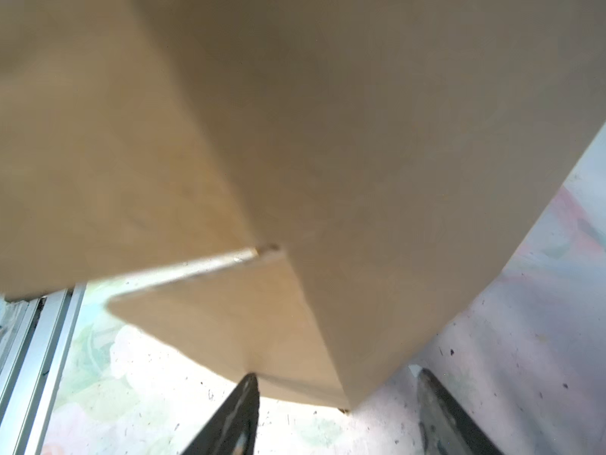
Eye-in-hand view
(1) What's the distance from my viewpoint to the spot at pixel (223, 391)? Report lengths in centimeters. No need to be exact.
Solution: 22 cm, roughly.
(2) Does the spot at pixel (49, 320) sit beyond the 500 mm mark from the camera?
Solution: no
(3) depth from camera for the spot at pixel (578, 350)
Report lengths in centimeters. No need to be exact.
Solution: The spot at pixel (578, 350) sits about 17 cm away.
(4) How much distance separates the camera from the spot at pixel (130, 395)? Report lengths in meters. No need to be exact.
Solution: Depth: 0.24 m.
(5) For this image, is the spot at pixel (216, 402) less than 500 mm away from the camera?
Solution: yes
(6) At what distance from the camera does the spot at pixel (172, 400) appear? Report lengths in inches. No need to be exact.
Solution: The depth is 9 in.
